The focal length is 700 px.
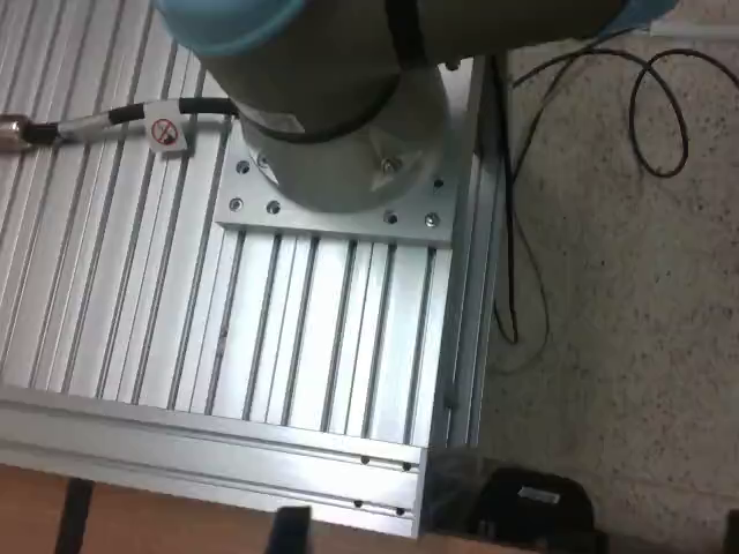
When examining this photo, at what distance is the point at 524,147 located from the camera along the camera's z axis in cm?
141.8

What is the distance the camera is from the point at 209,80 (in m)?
0.641

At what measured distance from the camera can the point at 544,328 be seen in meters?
1.328

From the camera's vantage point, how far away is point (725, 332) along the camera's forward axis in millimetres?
1261

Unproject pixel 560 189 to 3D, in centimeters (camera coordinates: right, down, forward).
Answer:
(37.7, -17.6, 139.0)

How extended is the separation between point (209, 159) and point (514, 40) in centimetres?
31.9

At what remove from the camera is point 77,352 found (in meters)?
0.576

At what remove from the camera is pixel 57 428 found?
0.544 meters

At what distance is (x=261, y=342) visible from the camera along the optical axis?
0.545m

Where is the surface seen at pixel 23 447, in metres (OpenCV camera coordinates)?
(-0.264, 0.129, 0.547)

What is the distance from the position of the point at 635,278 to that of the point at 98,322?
1029mm

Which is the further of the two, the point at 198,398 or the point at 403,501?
the point at 198,398

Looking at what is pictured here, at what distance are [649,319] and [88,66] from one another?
1031mm

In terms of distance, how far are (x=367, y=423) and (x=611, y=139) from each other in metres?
1.071

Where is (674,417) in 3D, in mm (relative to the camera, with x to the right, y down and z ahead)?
(534, 241, 1242)

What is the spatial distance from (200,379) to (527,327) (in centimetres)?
90.0

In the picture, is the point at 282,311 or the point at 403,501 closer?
the point at 403,501

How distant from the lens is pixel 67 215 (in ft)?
2.037

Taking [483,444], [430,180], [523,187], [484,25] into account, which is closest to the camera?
[484,25]

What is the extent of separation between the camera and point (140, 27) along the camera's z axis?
672 millimetres

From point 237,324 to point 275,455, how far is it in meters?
0.108

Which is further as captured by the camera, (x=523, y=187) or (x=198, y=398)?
(x=523, y=187)

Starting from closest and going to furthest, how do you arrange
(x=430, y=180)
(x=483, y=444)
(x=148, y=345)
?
(x=430, y=180)
(x=148, y=345)
(x=483, y=444)
